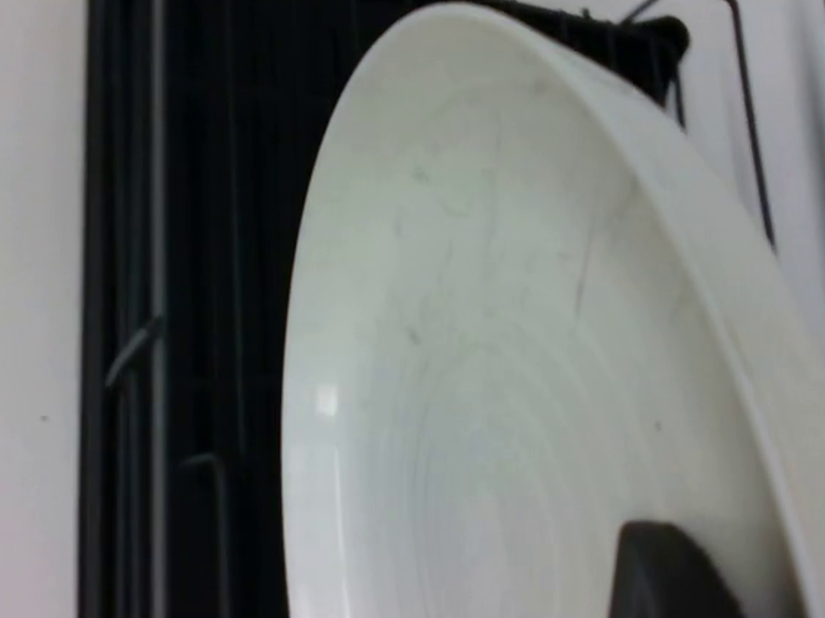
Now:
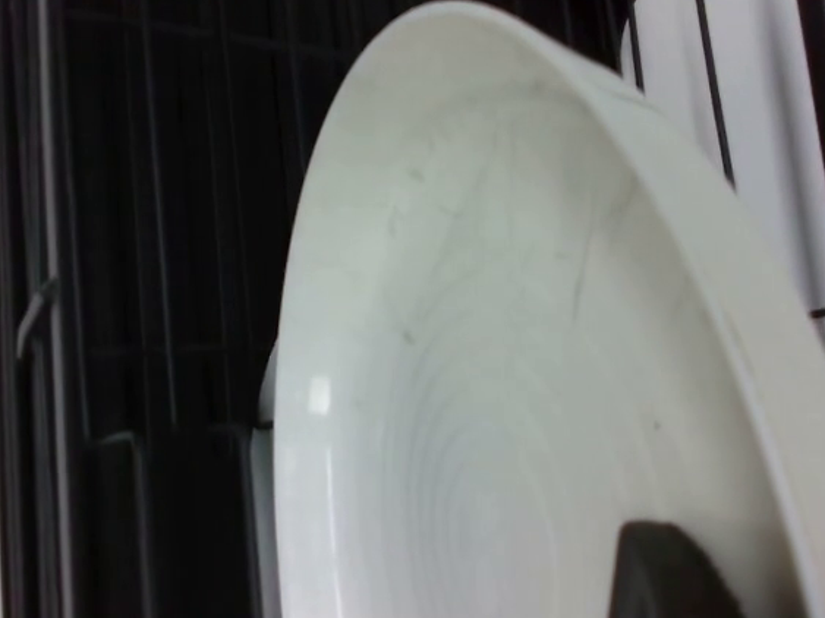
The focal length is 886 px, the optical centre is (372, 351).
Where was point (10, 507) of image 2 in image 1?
[91, 525]
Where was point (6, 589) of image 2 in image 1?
[83, 602]
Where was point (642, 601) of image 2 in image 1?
on the gripper
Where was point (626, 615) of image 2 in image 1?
on the gripper
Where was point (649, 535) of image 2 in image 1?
on the gripper
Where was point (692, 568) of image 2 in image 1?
on the gripper
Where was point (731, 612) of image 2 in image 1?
on the gripper
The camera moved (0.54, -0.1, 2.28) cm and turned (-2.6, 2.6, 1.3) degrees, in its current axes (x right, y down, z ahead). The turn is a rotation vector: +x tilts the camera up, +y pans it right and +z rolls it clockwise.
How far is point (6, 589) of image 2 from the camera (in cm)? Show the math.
In image 1: (83, 602)
Lens distortion: small
With the camera's turn undone = (83, 602) rotated by (2.6, -2.6, -1.3) degrees = (47, 570)
Shift in x = 47 - 6 = 41 px
Pixels from centre = 47 - 372 = -325 px
Depth = (focal length * move right - pixels from centre * move ahead) / shift = (886 * 0.54 - (-325) * 2.28) / 41 = (478.44 - (-741)) / 41 = 1219.44 / 41 = 29.7 cm
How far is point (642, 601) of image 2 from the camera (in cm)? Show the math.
In image 1: it moves with the camera, so can't triangulate
Estimated depth ≈ 10.1 cm
